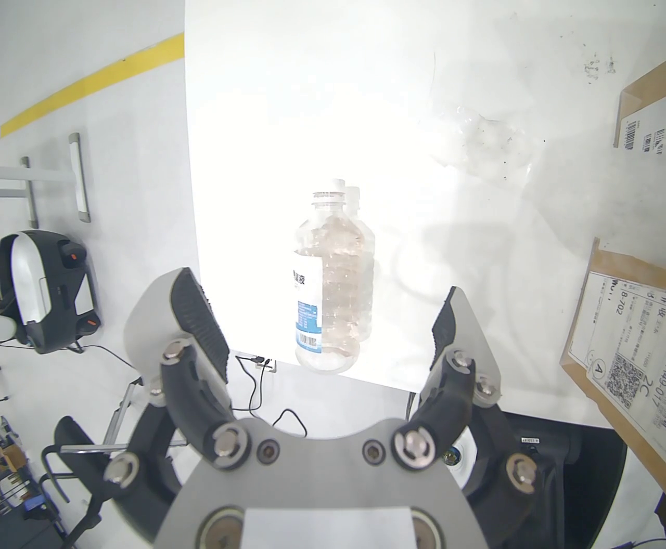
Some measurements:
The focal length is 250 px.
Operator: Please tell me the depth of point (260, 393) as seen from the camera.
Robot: Close to 116.8 centimetres.
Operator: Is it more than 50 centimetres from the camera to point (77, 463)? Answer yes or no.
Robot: Yes
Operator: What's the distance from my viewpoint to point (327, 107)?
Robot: The camera is 23.9 centimetres from point (327, 107).
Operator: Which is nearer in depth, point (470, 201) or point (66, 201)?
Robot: The closer one is point (470, 201).
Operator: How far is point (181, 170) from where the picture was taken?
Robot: Approximately 105.5 centimetres.
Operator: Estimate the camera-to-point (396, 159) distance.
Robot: It's 22.8 centimetres away.
